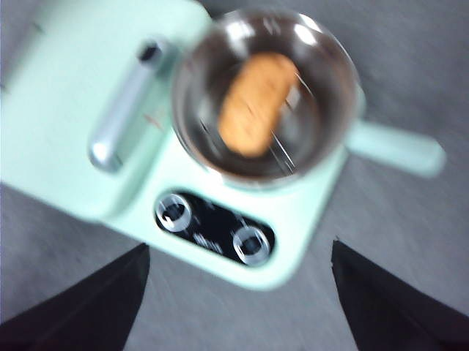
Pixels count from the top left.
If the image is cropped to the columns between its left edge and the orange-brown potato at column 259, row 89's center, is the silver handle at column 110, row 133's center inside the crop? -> yes
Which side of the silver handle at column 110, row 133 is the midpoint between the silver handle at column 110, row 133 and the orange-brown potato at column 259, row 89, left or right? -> right
